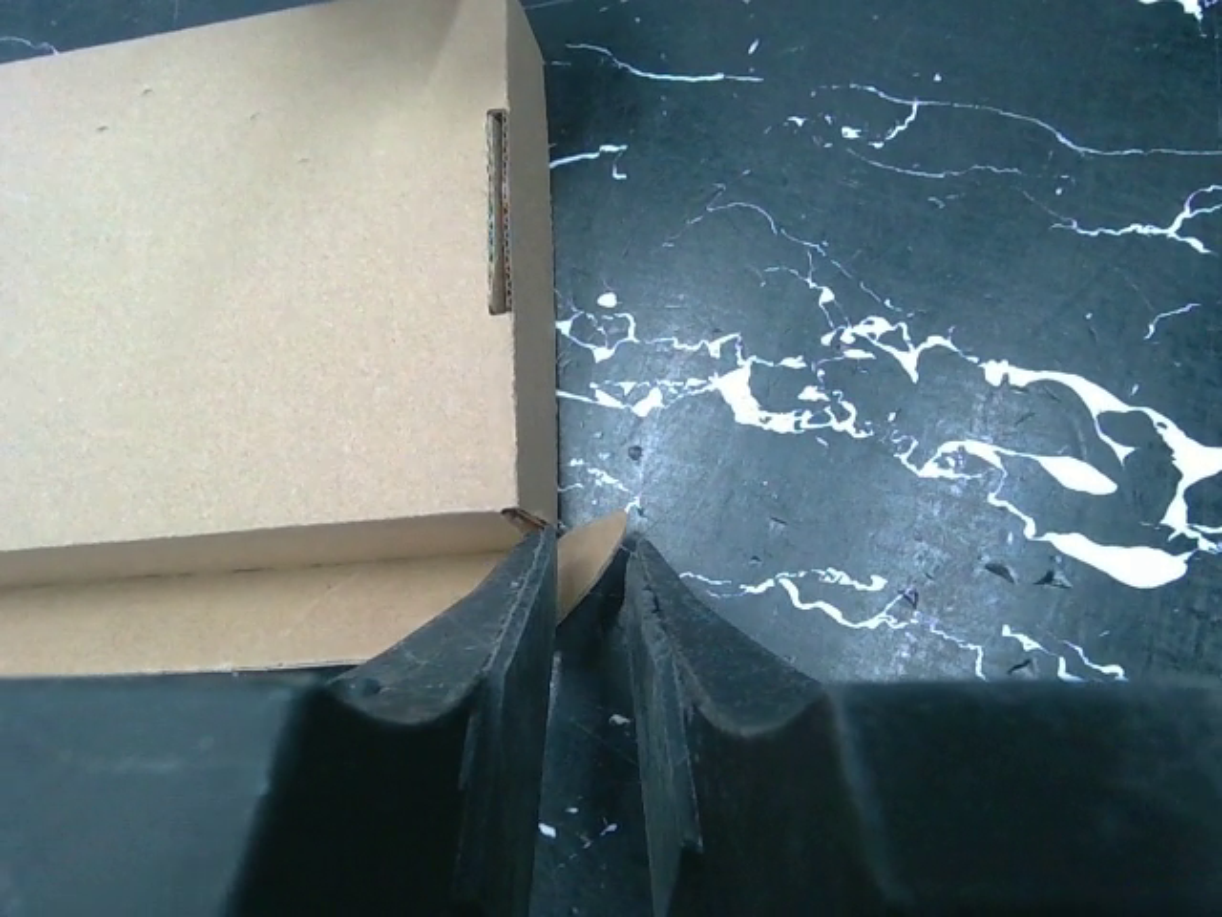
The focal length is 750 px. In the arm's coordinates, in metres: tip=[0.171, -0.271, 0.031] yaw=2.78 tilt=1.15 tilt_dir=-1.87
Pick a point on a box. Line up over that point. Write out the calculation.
Box: pixel (277, 344)
Where the gripper would land: (590, 560)
Offset right in the picture: about -0.064 m
Offset up in the picture: about 0.043 m
Picture right, in the arm's axes = (cos(yaw), sin(yaw)) = (cos(2.78), sin(2.78)) = (-0.935, 0.354)
Picture up, in the arm's axes = (-sin(yaw), cos(yaw)) = (-0.354, -0.935)
Move = offset right * picture right + offset up * picture up = -0.064 * (-0.935, 0.354) + 0.043 * (-0.354, -0.935) = (0.045, -0.063) m
Target = tip + move = (0.171, -0.271) + (0.045, -0.063) = (0.216, -0.334) m
Length of the move = sqrt(0.045^2 + (-0.063)^2) = 0.077 m
Already lined up (within 0.02 m)? 0.077 >= 0.02, so no
